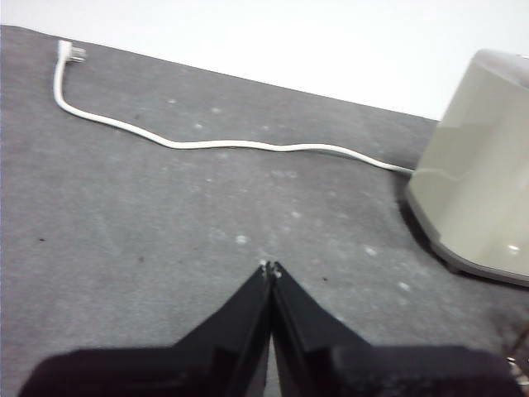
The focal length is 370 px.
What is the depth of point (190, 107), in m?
0.54
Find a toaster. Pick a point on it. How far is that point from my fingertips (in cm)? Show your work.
Where the fingertips would meet: at (273, 289), depth ~ 12.3 cm
Toaster: at (483, 174), depth ~ 31.2 cm
Forward = object depth - fingertip depth = 31.2 - 12.3 = 18.9 cm
Right of the fingertips ~ 17.5 cm
Down from the fingertips ~ -5.0 cm
Total distance = sqrt(forward**2 + right**2 + down**2) = sqrt(18.9**2 + 17.5**2 + (-5.0)**2) = 26.2 cm
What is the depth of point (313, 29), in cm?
69.5
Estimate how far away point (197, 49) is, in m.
0.70
